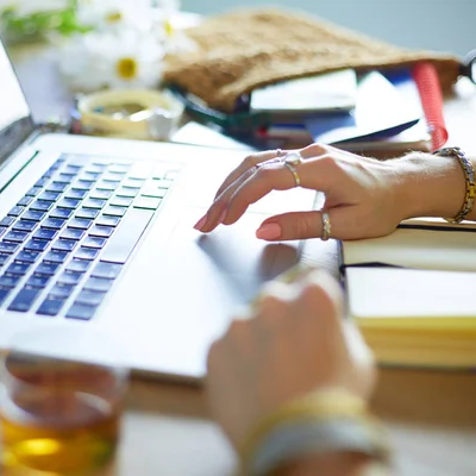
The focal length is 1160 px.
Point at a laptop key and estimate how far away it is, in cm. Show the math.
Pixel: (126, 236)
Edges: (108, 262), (145, 210)
Span in pixels = sqrt((145 - 108)**2 + (262 - 210)**2) = 64 px
True span ~ 5.8 cm
Distance from the camera = focal length * true span / span in pixels = 1160 * 5.8 / 64 = 105.1 cm
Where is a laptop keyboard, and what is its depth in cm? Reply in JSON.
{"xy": [62, 238], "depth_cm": 103.8}
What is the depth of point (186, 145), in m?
1.24
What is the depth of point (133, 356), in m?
0.90
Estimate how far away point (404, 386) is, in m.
0.89
